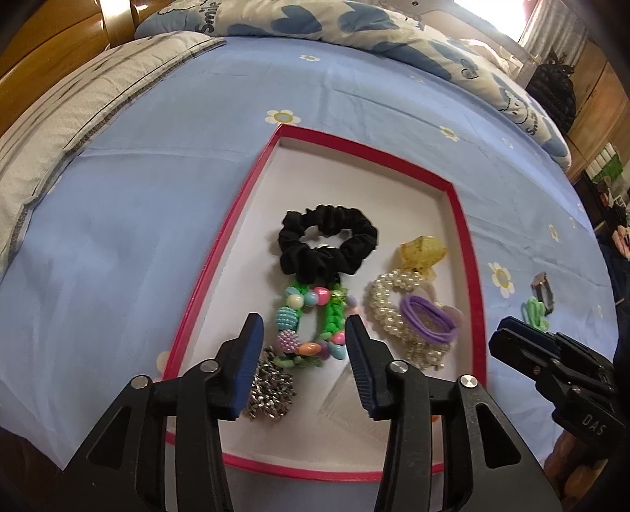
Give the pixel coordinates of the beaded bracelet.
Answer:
[311, 327]

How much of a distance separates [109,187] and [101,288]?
119mm

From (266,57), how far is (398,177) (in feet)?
1.38

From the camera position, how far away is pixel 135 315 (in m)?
0.14

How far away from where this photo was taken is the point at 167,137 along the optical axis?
0.23m

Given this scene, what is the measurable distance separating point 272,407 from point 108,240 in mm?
187

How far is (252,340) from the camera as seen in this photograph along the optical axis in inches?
3.92

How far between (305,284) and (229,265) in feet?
0.19

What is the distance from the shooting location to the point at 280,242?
172 millimetres

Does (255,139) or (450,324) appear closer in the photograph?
(450,324)

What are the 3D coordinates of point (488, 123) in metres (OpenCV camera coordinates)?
(0.556, -0.408, 0.486)

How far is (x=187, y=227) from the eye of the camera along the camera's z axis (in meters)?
0.18

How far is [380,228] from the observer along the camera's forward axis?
21.5cm

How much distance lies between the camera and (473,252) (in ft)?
0.63

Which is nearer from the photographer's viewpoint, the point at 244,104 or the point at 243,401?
the point at 243,401

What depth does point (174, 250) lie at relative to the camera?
16.9 cm

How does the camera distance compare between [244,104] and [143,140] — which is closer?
[143,140]

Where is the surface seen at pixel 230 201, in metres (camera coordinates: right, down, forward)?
(-0.064, -0.050, 0.200)
